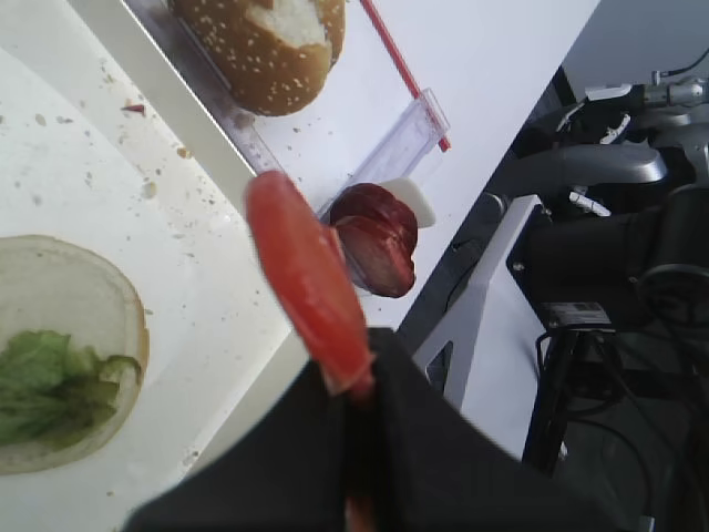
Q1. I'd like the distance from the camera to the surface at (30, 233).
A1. ~23.0 cm.

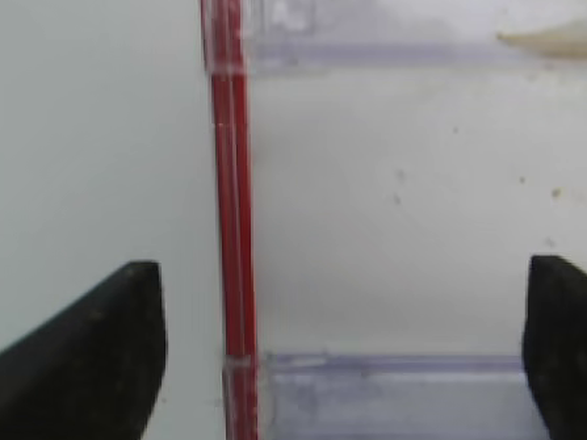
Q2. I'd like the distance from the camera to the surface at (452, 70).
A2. ~19.4 cm.

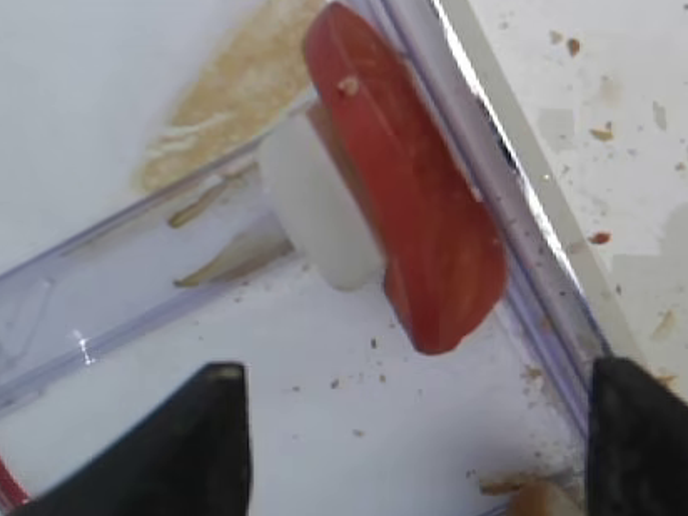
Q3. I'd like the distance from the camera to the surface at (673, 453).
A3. ~8.6 cm.

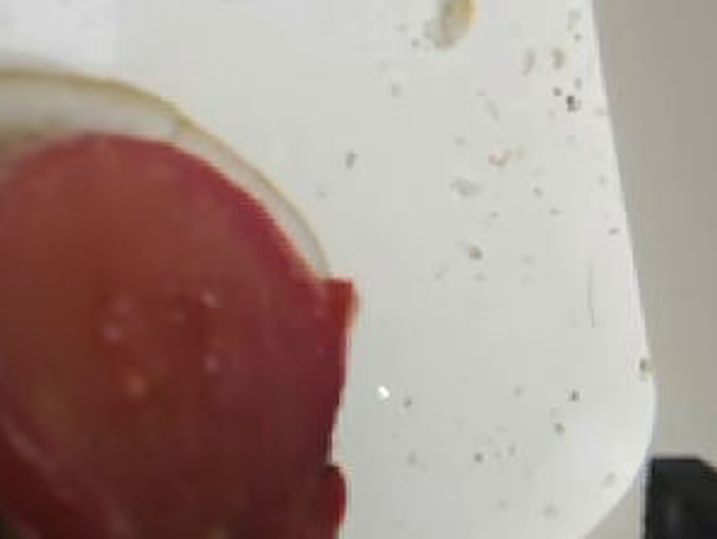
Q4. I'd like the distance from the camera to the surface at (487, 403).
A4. ~20.0 cm.

